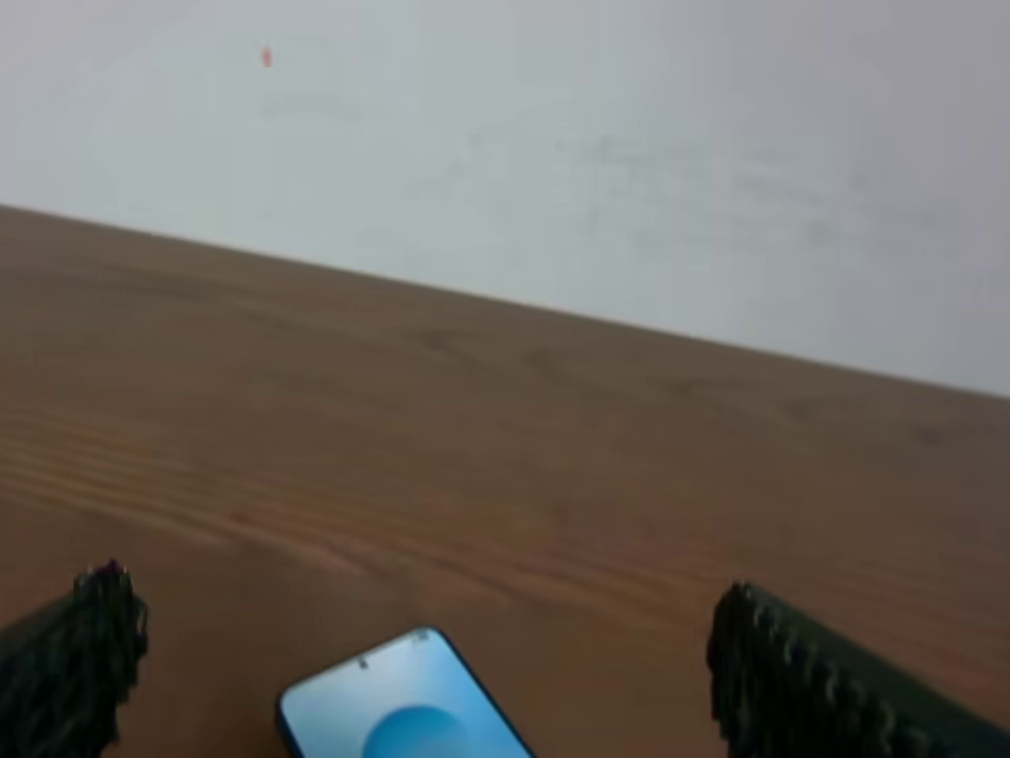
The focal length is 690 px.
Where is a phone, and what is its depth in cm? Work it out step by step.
Pixel: (400, 704)
Edge pixels: (285, 692), (485, 692)
Size in the image = 485 − 285 = 200 px
True size ≈ 7.7 cm
Depth = focal length × true size ÷ size in the image = 690 × 7.7 ÷ 200 = 26.6 cm
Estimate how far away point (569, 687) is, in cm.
28.7
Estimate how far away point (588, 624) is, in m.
0.318
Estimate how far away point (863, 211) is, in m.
0.555
